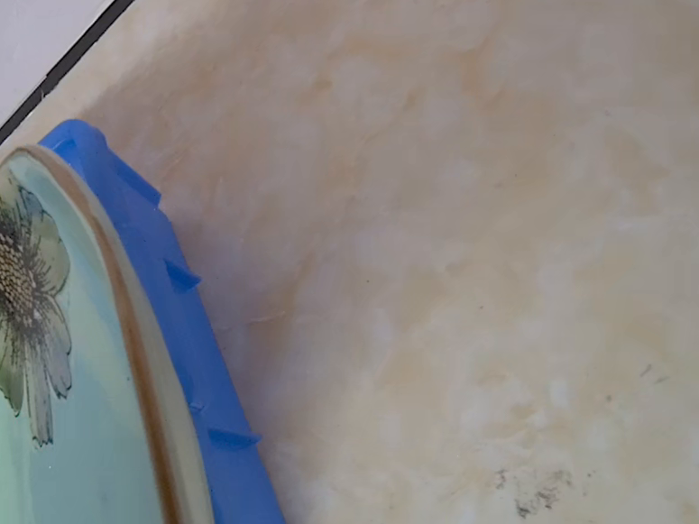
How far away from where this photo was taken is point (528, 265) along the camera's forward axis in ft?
1.023

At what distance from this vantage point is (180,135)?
0.400m

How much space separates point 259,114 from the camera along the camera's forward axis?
386 mm

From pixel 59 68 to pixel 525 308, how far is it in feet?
1.324

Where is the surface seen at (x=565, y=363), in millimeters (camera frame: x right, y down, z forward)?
(91, 44, 295)

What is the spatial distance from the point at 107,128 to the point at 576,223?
306mm

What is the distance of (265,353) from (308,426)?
0.150 feet

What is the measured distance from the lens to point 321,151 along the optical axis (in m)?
0.364

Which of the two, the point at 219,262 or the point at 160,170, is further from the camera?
the point at 160,170

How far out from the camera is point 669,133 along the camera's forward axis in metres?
0.312

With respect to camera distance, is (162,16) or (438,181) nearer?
(438,181)

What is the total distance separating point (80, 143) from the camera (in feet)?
0.965

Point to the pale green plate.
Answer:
(77, 505)

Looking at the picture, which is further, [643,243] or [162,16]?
[162,16]

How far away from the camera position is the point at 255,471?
0.302 meters

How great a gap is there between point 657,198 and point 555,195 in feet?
0.128

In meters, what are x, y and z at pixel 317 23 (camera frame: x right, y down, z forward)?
(-0.025, -0.135, 0.391)

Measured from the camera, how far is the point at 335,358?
1.064 feet
